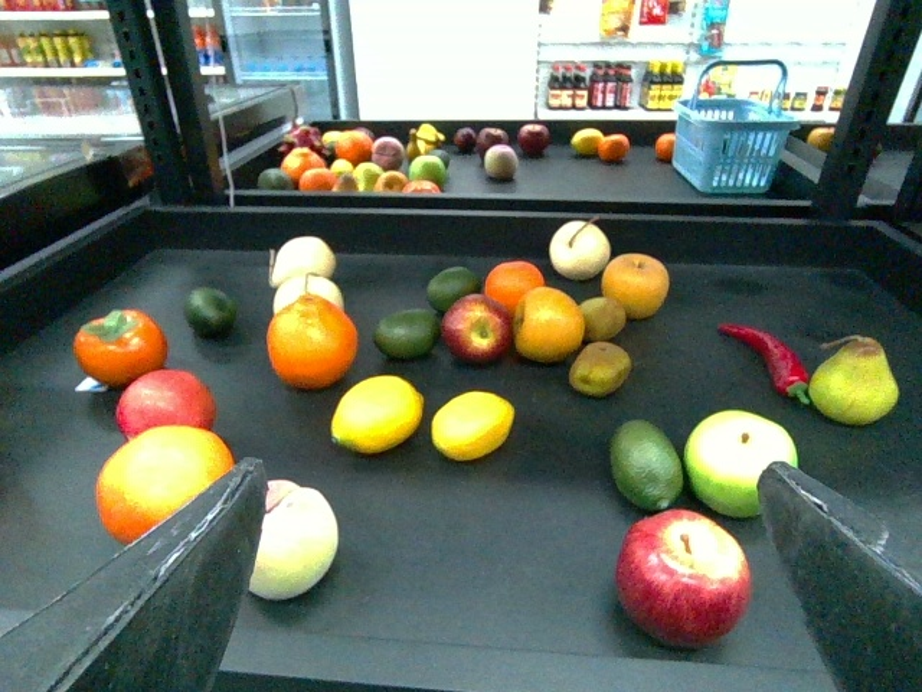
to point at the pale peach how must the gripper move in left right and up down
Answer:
left 121 millimetres and down 236 millimetres
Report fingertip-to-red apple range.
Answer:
around 302 millimetres
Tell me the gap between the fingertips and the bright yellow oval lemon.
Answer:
around 442 millimetres
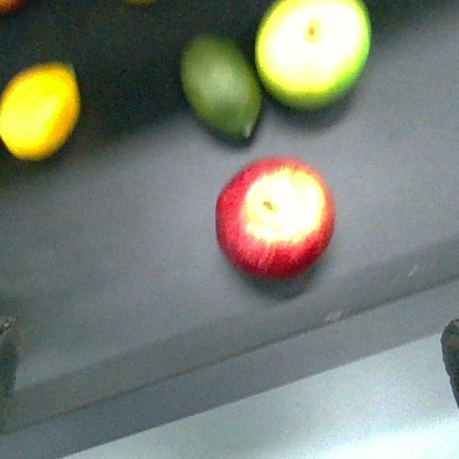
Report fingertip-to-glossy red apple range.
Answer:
around 222 millimetres
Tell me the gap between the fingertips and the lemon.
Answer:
around 341 millimetres
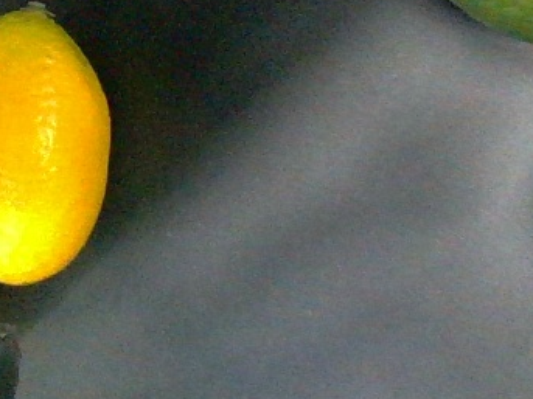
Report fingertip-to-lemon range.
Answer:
around 103 millimetres
